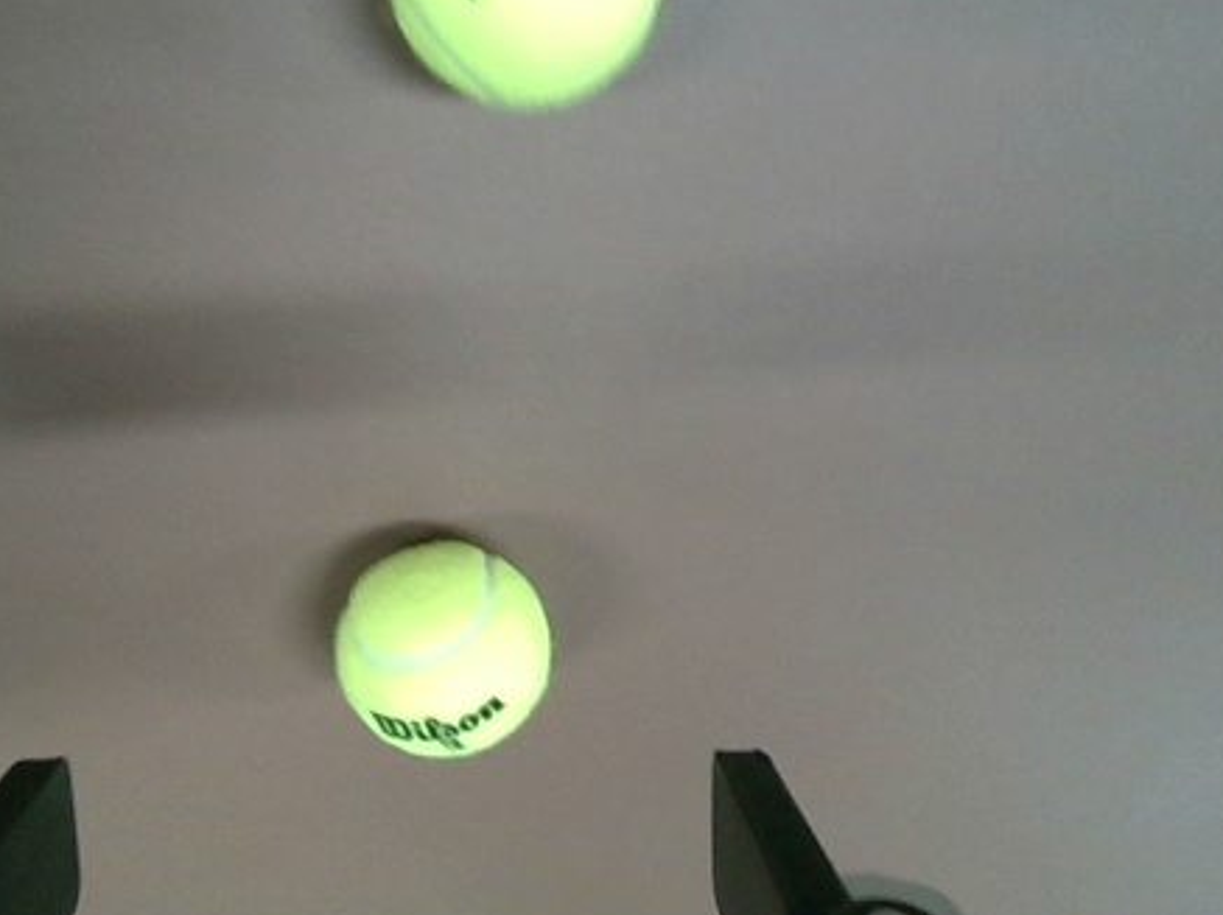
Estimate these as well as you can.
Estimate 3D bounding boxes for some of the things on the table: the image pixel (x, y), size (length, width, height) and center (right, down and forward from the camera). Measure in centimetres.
- yellow tennis ball: [443, 647]; [6.5, 5.1, 5.9]; [-5.6, 5.4, 35.0] cm

